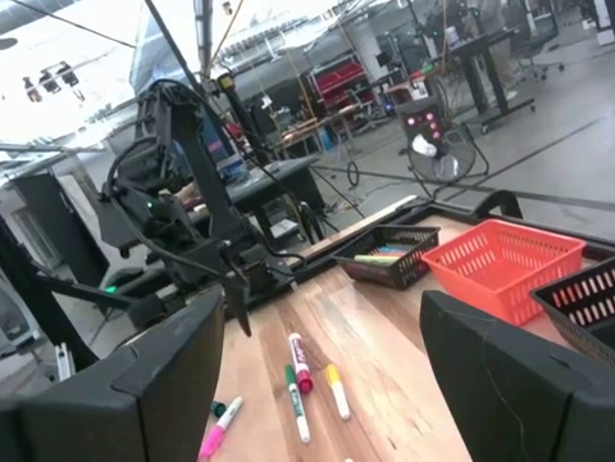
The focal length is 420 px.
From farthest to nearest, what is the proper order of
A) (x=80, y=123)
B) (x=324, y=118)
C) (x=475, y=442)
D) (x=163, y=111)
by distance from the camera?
(x=324, y=118) > (x=80, y=123) > (x=163, y=111) > (x=475, y=442)

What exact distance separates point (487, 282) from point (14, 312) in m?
3.411

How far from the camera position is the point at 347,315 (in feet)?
2.011

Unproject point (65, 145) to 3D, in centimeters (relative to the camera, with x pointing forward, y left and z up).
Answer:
(376.1, 227.5, 80.3)

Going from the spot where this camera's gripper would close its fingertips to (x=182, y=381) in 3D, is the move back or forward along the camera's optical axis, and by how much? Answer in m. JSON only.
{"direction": "back", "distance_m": 0.036}

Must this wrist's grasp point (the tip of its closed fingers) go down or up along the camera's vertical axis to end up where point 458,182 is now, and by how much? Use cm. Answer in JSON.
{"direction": "up", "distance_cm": 40.8}

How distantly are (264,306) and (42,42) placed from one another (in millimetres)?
4016

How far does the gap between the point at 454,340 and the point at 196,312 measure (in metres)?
0.056

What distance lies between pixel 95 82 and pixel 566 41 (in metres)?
4.806

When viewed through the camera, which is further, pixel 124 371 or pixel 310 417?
pixel 310 417

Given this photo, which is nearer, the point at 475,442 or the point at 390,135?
the point at 475,442

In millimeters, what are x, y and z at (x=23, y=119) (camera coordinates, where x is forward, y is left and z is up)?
(3610, 2589, 1012)

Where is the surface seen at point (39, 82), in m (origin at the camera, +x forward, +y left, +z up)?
(3.578, 2.421, 1.335)

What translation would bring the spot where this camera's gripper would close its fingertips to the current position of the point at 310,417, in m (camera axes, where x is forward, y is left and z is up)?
(0.335, 0.001, -0.181)

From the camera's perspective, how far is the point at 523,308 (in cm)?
43.0

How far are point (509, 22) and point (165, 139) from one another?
479.0 centimetres

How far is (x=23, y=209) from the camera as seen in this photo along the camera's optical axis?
10.723 ft

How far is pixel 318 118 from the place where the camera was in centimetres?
444.1

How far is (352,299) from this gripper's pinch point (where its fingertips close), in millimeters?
550

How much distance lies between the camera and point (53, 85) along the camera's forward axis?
3.609m

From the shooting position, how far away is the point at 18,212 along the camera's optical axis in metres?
3.265

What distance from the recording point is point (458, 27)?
4207 millimetres

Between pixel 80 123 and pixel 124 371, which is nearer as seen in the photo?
pixel 124 371

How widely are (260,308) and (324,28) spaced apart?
13.586ft

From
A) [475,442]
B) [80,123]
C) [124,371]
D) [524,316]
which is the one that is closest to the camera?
[124,371]

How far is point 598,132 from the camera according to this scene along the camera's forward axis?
3.179 meters

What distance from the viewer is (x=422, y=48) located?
4.357 meters
